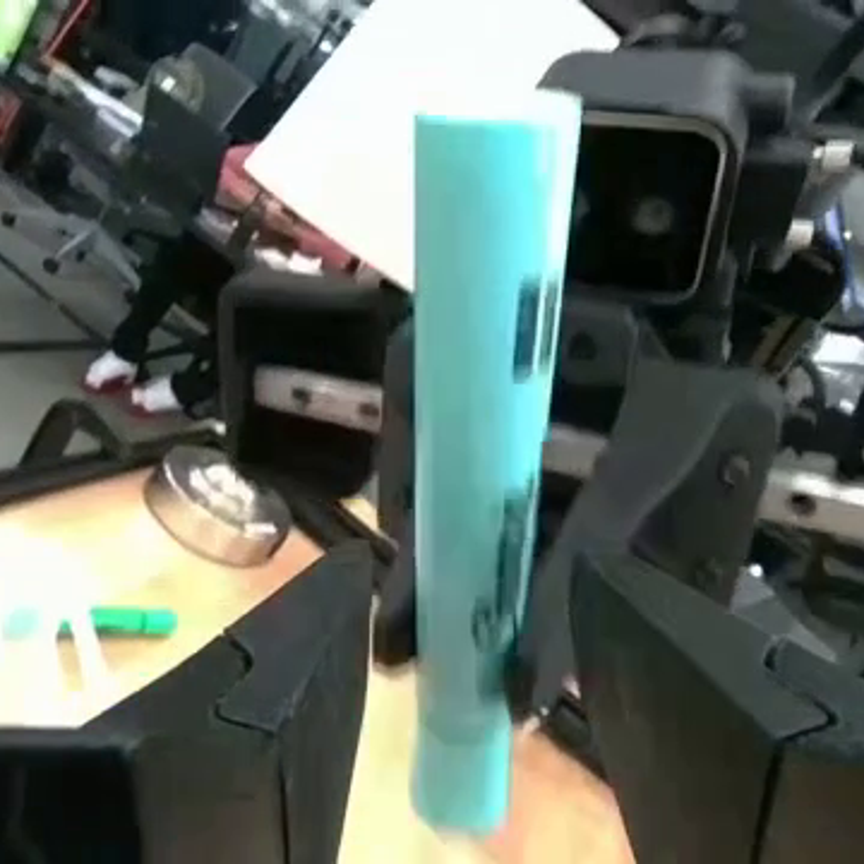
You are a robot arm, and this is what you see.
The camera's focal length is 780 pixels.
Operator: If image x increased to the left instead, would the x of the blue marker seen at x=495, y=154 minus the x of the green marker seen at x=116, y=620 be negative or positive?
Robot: negative
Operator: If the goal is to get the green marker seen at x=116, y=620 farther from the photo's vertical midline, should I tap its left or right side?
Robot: right
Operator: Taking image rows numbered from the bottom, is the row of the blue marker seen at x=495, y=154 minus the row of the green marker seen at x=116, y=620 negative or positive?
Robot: positive
